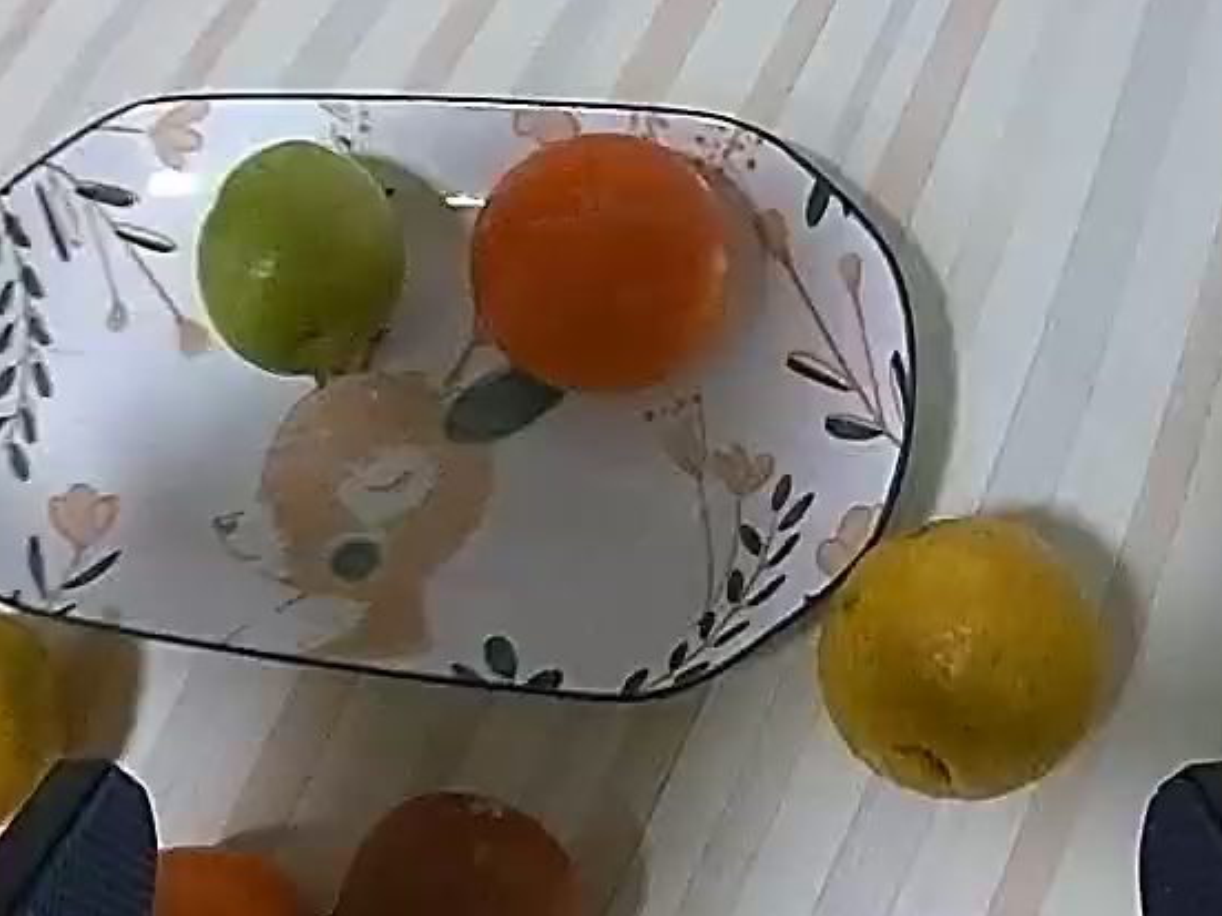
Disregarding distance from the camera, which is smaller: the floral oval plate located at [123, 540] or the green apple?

the green apple

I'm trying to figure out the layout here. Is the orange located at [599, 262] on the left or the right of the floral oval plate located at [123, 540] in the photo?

right

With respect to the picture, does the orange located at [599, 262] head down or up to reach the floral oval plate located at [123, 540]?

down

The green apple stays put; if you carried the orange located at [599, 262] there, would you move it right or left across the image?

left

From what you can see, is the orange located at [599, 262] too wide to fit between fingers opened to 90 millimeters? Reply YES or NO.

NO

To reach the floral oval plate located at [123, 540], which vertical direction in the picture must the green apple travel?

down

